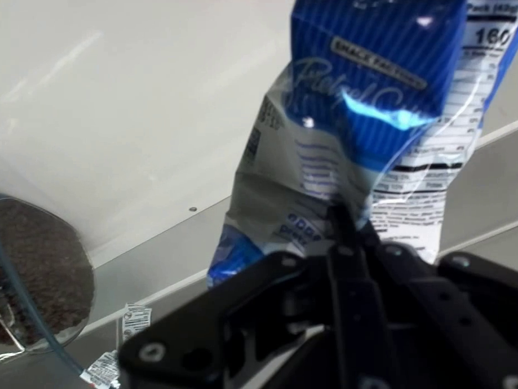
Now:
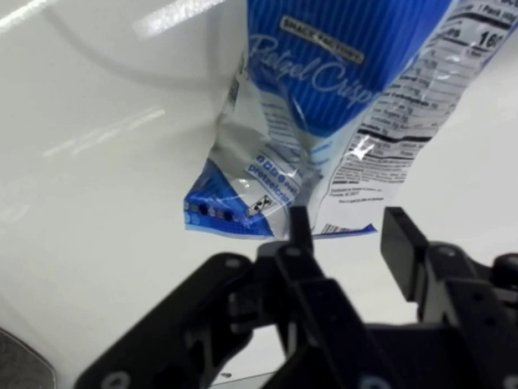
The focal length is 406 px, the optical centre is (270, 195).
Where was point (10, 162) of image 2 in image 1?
[2, 77]
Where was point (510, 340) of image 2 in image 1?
on the gripper
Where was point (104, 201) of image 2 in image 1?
[68, 91]
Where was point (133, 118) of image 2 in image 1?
[68, 31]
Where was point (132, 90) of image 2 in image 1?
[62, 13]
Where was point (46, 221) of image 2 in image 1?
[36, 113]
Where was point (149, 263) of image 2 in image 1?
[111, 130]
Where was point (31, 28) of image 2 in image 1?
out of view
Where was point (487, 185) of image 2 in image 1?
hidden
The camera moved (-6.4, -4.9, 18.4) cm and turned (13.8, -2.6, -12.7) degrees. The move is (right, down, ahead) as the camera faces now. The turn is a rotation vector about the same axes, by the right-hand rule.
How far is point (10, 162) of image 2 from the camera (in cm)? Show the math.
In image 1: (2, 77)
Lens distortion: small
Corrected for the turn = (2, 77) rotated by (-13.8, 2.6, 12.7) degrees = (60, 130)
Parallax in x = 60 - 10 = 50 px
Pixels from centre = 60 - 270 = -210 px
Depth = (focal length * move right - pixels from centre * move ahead) / parallax = (406 * (-6.4) - (-210) * 18.4) / 50 = (-2598.4 - (-3864)) / 50 = 1265.6 / 50 = 25.3 cm
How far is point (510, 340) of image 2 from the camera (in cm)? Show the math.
In image 1: it moves with the camera, so can't triangulate
Depth ~ 8.0 cm
